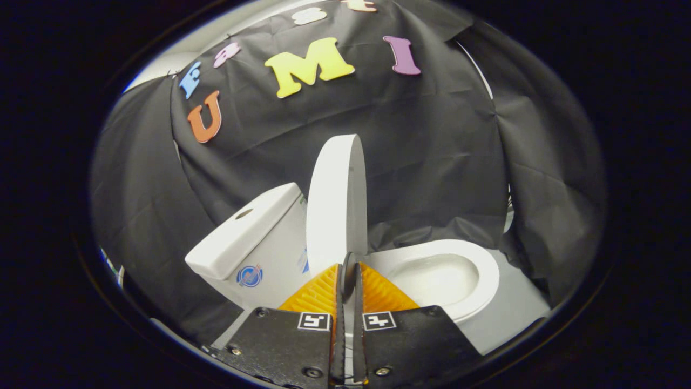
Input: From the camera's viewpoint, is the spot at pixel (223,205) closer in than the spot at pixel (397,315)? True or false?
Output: False.
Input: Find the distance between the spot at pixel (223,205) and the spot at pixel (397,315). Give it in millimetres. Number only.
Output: 975
